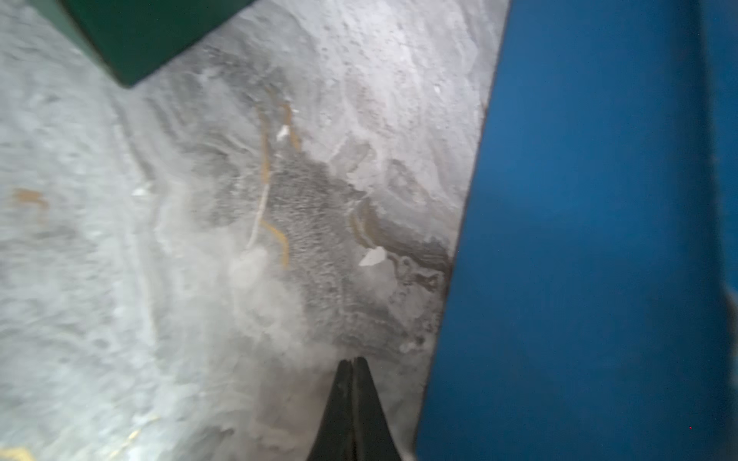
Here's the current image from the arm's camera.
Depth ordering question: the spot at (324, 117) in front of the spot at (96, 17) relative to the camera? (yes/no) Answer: no
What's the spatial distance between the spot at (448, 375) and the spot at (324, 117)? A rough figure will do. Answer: 0.12 m
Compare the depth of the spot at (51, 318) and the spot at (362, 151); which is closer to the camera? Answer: the spot at (51, 318)
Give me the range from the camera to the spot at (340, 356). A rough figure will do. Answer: 0.10 m
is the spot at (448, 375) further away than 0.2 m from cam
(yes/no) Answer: no
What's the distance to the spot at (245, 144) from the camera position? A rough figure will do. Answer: 0.10 m
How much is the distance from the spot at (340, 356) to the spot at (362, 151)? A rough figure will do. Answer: 0.08 m
